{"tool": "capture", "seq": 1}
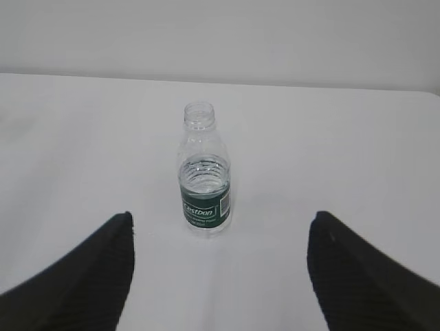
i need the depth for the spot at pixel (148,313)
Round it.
35 cm
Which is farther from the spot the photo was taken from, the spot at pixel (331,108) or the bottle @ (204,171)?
The spot at pixel (331,108)
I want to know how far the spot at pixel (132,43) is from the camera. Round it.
67 cm
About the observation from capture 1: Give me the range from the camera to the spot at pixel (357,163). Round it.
50 cm
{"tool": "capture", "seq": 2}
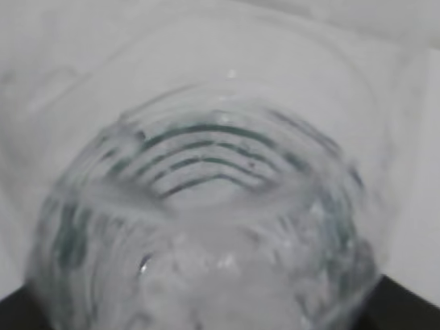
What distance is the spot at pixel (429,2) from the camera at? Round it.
40 cm
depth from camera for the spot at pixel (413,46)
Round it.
42 cm
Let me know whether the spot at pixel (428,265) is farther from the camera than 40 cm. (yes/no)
No
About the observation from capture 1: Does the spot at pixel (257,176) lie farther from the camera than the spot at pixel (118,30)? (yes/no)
No
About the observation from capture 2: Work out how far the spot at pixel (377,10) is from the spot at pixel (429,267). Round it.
30 cm
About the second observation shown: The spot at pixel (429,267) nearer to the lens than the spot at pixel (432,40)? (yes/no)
Yes
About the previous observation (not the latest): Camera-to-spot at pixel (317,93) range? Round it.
64 cm
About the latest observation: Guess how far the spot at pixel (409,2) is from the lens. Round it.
41 cm
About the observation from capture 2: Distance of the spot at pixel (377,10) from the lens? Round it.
43 cm
